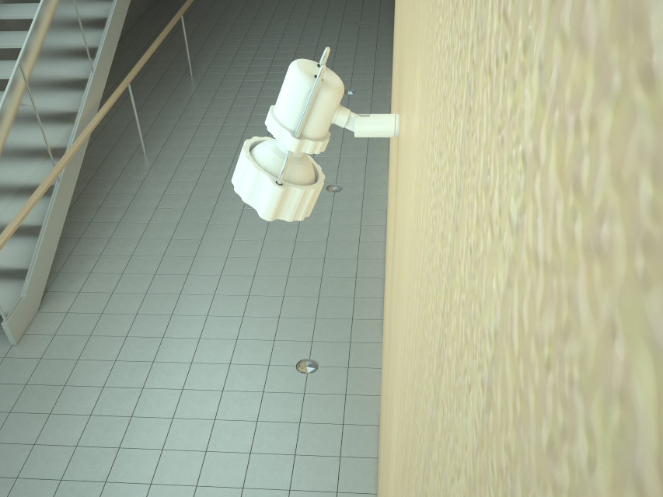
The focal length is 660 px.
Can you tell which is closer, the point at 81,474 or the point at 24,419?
the point at 81,474

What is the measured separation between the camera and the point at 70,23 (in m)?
7.33

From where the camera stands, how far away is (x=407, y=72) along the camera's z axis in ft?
1.77

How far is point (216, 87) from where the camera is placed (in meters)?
10.8

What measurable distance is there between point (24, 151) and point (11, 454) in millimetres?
2791

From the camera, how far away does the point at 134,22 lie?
539 inches

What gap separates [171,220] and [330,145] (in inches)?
96.6

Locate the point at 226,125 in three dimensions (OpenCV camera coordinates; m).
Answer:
(-1.39, -1.55, 9.57)

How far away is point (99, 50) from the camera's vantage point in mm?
7998

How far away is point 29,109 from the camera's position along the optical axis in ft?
20.8

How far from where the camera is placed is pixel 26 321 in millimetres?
5853

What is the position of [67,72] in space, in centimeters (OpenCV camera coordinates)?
(-258, -163, 716)

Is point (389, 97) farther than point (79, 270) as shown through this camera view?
Yes

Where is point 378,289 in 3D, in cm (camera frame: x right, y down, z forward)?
(43, 37, 622)

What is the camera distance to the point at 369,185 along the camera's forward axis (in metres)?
7.97

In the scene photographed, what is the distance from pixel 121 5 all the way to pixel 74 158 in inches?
95.4

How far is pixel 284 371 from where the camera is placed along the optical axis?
17.3 ft

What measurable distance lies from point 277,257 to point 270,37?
22.8 feet

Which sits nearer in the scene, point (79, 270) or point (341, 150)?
point (79, 270)

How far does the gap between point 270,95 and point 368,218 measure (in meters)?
3.77

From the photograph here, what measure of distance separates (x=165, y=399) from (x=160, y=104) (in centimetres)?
620

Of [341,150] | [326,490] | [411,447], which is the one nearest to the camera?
[411,447]

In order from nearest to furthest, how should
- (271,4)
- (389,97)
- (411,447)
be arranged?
(411,447)
(389,97)
(271,4)
